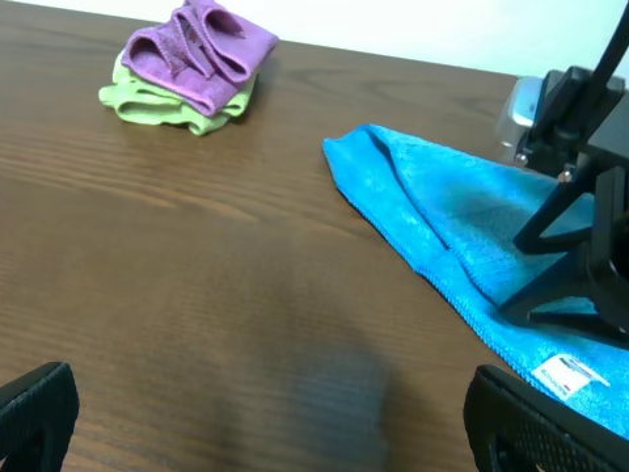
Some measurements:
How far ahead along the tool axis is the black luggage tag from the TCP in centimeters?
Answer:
Not in frame
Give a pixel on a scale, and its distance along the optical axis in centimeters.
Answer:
Can't see any scale
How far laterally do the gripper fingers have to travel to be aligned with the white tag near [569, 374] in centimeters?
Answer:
Right by 17.8cm
